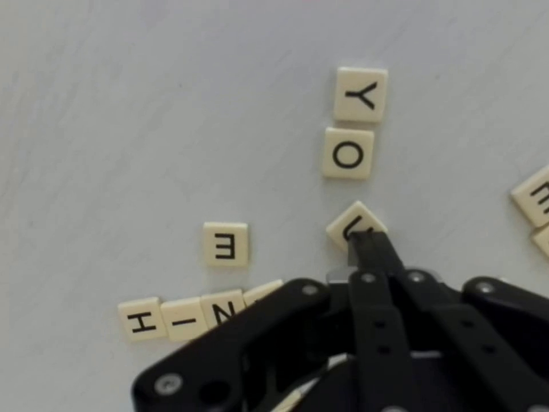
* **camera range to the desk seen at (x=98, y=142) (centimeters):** 17.0
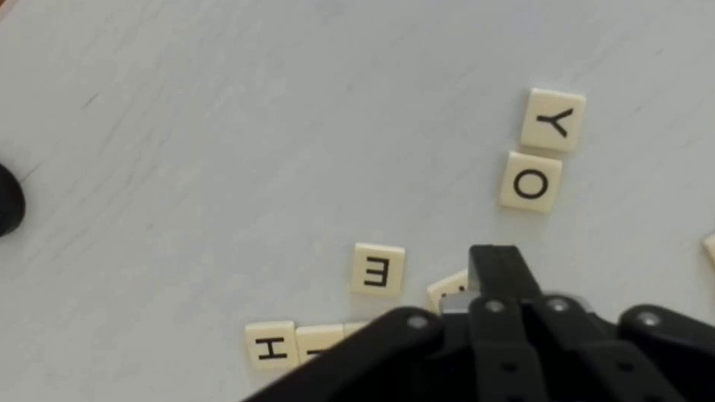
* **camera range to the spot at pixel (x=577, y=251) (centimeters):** 19.2
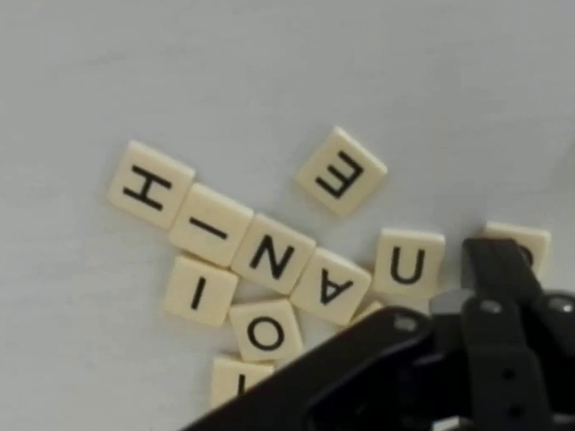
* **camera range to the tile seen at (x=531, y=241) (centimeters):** 16.4
